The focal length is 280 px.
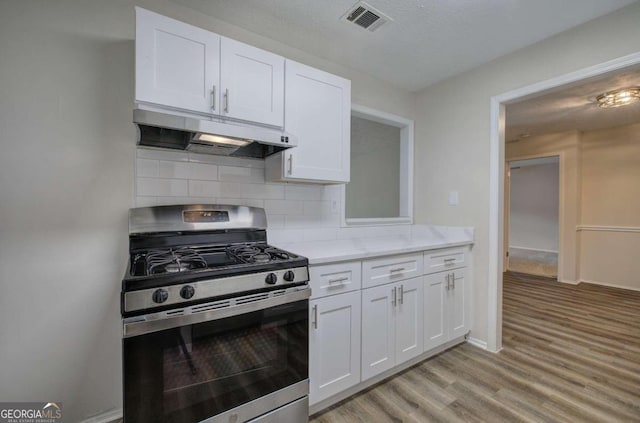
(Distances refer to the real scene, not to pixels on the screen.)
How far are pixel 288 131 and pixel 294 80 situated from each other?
35 centimetres

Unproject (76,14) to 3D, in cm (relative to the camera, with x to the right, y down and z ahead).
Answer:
(-133, -108, 155)

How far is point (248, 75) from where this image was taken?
5.63ft

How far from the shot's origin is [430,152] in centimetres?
301

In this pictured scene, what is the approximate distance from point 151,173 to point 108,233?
16.4 inches

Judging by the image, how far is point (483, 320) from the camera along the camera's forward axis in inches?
98.9

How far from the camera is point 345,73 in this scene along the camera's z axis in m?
2.59

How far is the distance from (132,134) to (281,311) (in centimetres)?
135

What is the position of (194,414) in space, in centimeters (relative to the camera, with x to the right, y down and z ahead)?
(-53, 86, 120)

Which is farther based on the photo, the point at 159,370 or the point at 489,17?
the point at 489,17

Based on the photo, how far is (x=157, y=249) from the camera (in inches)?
63.6

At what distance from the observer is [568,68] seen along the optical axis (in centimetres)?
206

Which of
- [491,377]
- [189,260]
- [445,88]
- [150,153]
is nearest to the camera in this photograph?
[189,260]

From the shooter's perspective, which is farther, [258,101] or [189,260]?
[258,101]

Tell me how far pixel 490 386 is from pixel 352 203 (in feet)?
5.70

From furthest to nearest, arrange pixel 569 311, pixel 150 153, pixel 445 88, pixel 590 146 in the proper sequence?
pixel 590 146, pixel 569 311, pixel 445 88, pixel 150 153

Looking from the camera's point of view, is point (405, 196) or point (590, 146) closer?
point (405, 196)

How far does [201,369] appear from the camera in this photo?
47.7 inches

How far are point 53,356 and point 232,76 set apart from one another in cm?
181

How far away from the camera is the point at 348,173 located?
2.18m

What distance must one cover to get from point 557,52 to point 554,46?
57 mm

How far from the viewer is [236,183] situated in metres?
2.00

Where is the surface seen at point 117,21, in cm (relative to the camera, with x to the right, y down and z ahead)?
(-117, -110, 163)
